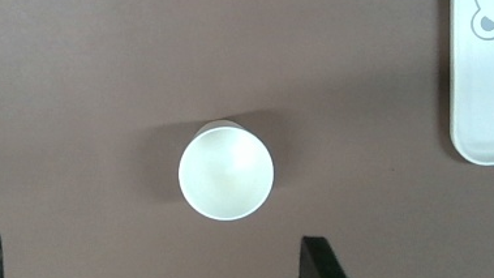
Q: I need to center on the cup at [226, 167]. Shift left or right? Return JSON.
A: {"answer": "right"}
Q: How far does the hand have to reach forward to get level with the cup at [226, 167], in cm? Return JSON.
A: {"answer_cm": 29.7}
